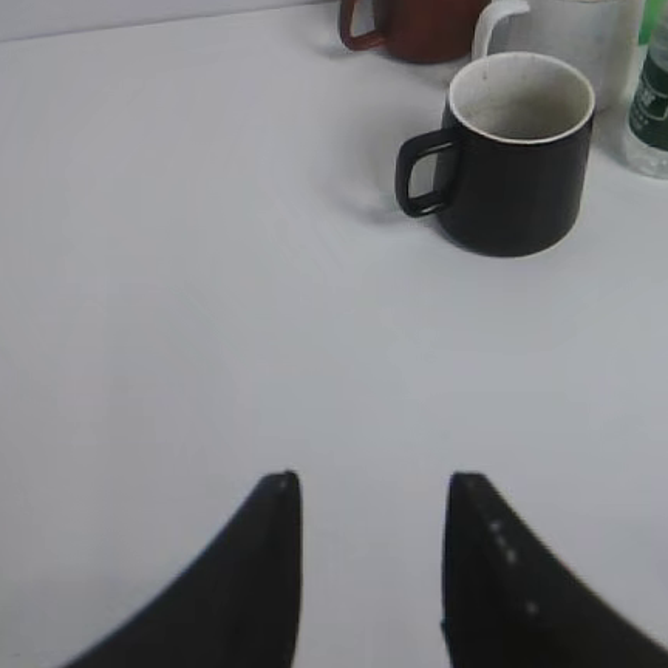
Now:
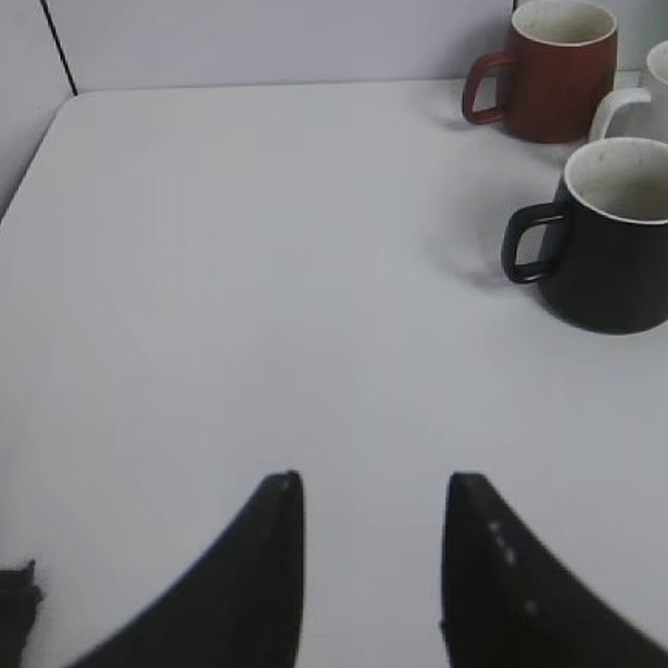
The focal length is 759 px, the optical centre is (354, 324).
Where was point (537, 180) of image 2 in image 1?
[423, 104]
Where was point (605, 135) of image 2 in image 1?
[487, 51]
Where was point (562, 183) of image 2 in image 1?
[447, 108]
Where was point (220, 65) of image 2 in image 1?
[72, 8]
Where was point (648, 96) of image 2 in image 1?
[526, 6]
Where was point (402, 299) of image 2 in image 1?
[299, 246]
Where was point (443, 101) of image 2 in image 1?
[319, 27]
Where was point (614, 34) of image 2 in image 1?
out of view
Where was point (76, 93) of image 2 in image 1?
out of view
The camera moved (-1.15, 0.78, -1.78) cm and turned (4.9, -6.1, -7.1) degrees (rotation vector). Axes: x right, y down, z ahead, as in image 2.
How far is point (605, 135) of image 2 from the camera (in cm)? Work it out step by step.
Same point in image 1: (487, 51)
Lens distortion: small
With the camera's turn undone = (487, 51) rotated by (-4.9, 6.1, 7.1) degrees = (597, 139)
Parallax in x = 597 − 605 = -8 px, too small to triangulate
Depth ≈ 53.7 cm
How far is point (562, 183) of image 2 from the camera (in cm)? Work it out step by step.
Same point in image 1: (447, 108)
Lens distortion: small
With the camera's turn undone = (447, 108) rotated by (-4.9, 6.1, 7.1) degrees = (550, 191)
Parallax in x = 550 − 562 = -12 px
Pixels from centre = 550 − 354 = 196 px
Depth = (focal length × move right − pixels from centre × move ahead) / parallax = (759 × (-1.15) − 196 × (-1.78)) / (-12) = (-872.85 − (-348.88)) / (-12) = -523.97 / (-12) = 43.7 cm
